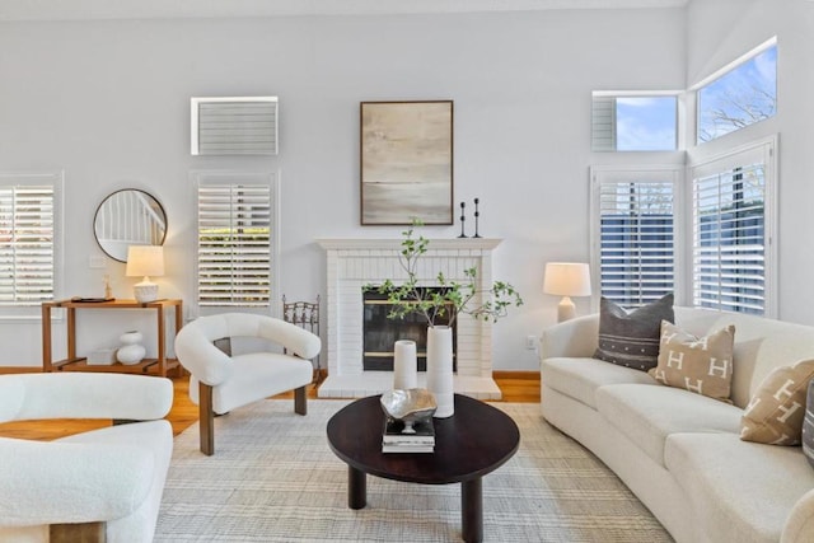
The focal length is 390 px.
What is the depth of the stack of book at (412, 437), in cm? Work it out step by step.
Endpoints: (382, 435), (434, 435)
Physical span ≈ 21.5 cm
Span in pixels = 434 - 382 = 52 px
Distance from the camera = focal length * physical span / span in pixels = 390 * 21.5 / 52 = 161.2 cm
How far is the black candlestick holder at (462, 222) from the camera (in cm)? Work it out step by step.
Endpoints: (463, 201), (463, 238)
Physical span ≈ 34.9 cm
Span in pixels = 238 - 201 = 37 px
Distance from the camera = focal length * physical span / span in pixels = 390 * 34.9 / 37 = 367.9 cm
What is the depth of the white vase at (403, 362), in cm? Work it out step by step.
Endpoints: (405, 340), (405, 390)
Physical span ≈ 25.2 cm
Span in pixels = 390 - 340 = 50 px
Distance from the camera = focal length * physical span / span in pixels = 390 * 25.2 / 50 = 196.6 cm
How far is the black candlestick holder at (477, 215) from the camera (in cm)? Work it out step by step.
Endpoints: (477, 197), (477, 238)
Physical span ≈ 38.1 cm
Span in pixels = 238 - 197 = 41 px
Distance from the camera = focal length * physical span / span in pixels = 390 * 38.1 / 41 = 362.4 cm
